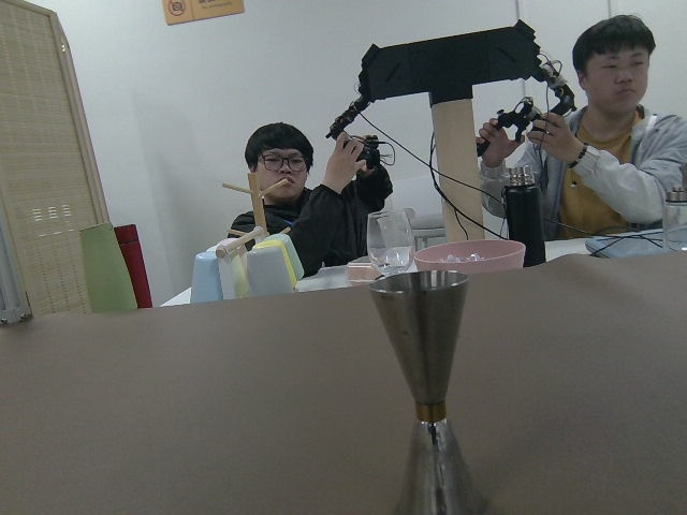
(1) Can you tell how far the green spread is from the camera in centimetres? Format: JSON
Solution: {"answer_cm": null}
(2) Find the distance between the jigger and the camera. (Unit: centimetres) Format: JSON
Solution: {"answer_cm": 24}
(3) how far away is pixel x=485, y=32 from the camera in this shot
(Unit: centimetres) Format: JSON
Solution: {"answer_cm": 119}
